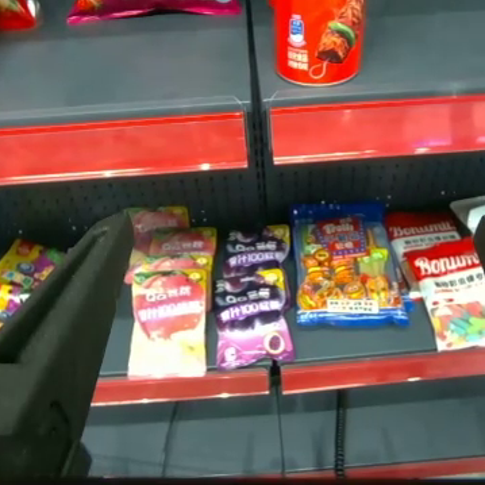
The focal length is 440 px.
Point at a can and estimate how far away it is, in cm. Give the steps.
Location: (320, 23)
Edge pixels: (276, 42), (361, 42)
Apparent size = 361 - 276 = 85 px
Physical size ≈ 6.1 cm
Depth = focal length * physical size / apparent size = 440 * 6.1 / 85 = 31.6 cm
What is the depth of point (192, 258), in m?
0.716
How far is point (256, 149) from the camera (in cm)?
32.7
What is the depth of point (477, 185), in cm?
79.3
